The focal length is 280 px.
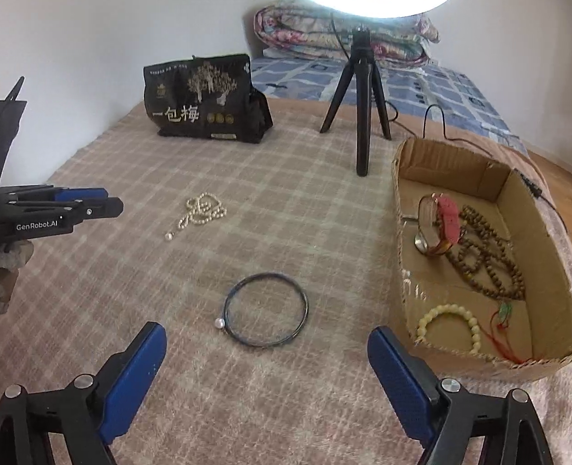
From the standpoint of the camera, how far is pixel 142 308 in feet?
0.743

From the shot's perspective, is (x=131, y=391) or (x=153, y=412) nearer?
(x=131, y=391)

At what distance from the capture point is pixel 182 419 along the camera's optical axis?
15.9 centimetres

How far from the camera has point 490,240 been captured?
0.253 m

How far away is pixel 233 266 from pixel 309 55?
107.7 cm

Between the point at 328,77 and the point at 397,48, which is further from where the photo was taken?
the point at 397,48

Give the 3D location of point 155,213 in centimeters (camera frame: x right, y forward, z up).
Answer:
(-16.2, 32.1, 2.6)

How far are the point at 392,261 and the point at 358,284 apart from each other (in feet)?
0.154

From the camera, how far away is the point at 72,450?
0.033 meters

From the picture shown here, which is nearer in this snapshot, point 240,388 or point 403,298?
point 403,298

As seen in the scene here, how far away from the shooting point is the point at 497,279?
21.8 centimetres

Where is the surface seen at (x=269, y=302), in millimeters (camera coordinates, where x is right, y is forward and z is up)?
(-14, 229, -59)

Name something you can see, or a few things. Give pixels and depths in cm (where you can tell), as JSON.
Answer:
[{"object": "cardboard box", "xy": [549, 246]}, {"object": "black tripod", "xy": [362, 114], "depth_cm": 34.0}, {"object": "cream bead bracelet", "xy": [449, 326]}]

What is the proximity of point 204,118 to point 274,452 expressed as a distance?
0.461 metres

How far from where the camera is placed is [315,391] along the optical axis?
0.175 meters

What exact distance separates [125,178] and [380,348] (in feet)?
1.410

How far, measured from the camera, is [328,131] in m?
0.451

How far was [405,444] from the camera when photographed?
0.458 feet
